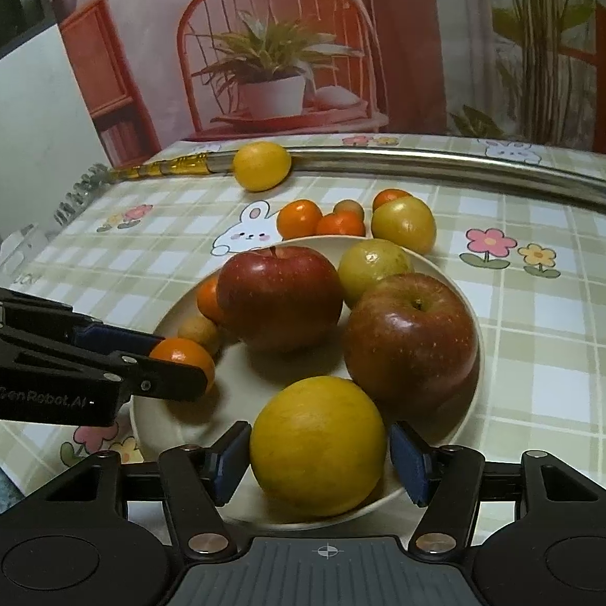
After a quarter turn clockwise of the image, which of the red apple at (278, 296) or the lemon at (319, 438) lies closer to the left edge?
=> the lemon
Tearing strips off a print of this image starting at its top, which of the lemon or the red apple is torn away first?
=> the red apple
